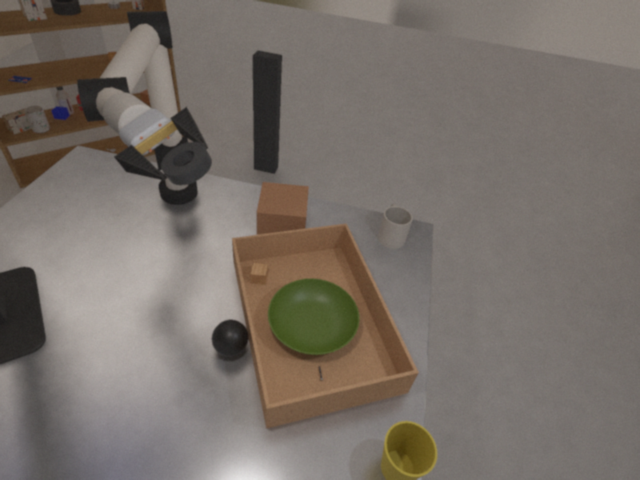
How far is the cup at pixel column 408, row 452 from me, looking through this camera? No need to be exact.

682 millimetres.

How far is the box at pixel column 282, row 208 from me, looking through this camera? No need to be exact.

994 millimetres.

How far is the ball at pixel column 230, row 338 from me, looking through this camera? No need to be exact.

745 millimetres.

How far is point column 580, row 328 from me, looking through this camera? No need to be exact.

1843 millimetres.

